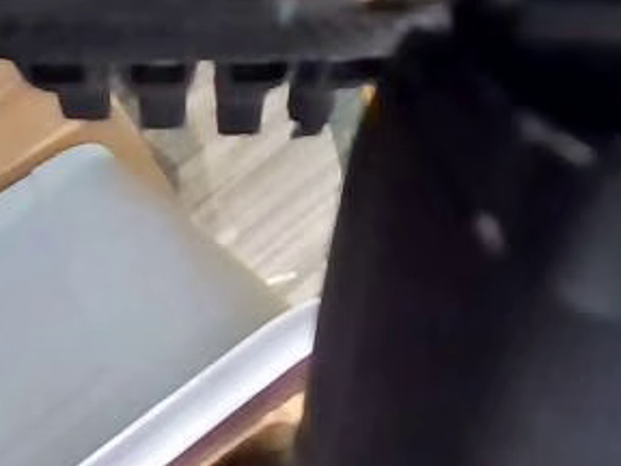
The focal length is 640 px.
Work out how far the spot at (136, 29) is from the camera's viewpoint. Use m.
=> 0.058 metres
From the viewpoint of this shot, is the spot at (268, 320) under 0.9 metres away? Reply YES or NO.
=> YES
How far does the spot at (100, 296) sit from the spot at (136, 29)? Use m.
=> 0.407 metres
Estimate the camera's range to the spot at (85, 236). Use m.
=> 0.477 metres
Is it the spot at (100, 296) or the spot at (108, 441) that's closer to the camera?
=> the spot at (108, 441)
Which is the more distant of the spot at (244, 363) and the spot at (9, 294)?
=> the spot at (9, 294)
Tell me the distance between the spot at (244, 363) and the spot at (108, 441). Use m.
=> 0.090 metres
